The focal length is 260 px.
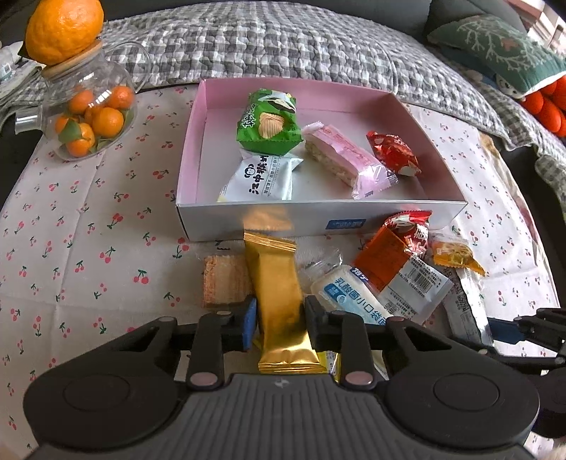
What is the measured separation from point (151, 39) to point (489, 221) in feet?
1.801

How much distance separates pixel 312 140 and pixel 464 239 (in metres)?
0.193

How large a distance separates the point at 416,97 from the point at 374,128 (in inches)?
5.28

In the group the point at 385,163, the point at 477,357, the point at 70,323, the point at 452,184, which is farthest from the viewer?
the point at 385,163

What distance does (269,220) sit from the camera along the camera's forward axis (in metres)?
0.190

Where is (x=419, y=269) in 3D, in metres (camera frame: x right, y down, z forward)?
(0.103, 0.022, 0.175)

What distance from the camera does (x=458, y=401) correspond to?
0.043 metres

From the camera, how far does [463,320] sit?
0.543ft

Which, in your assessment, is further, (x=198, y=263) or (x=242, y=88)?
(x=242, y=88)

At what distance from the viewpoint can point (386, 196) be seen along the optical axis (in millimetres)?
251

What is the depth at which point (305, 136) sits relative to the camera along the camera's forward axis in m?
0.251

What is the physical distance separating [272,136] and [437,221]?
17.4 centimetres

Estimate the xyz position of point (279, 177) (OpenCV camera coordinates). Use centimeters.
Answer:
(-0.1, -5.4, 22.1)

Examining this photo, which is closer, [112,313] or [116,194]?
[112,313]

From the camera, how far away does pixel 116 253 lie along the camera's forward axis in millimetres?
194

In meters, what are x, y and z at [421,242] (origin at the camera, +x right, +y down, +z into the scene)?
(0.114, 0.002, 0.192)

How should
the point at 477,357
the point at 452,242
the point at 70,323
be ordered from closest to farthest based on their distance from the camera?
1. the point at 477,357
2. the point at 70,323
3. the point at 452,242

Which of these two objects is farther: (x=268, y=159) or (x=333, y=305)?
(x=268, y=159)

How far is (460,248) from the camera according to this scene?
182mm

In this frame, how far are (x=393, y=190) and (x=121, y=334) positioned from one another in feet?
0.936

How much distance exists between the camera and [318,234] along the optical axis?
0.699ft

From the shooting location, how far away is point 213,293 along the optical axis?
167 mm

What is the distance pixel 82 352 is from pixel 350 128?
36.7 centimetres
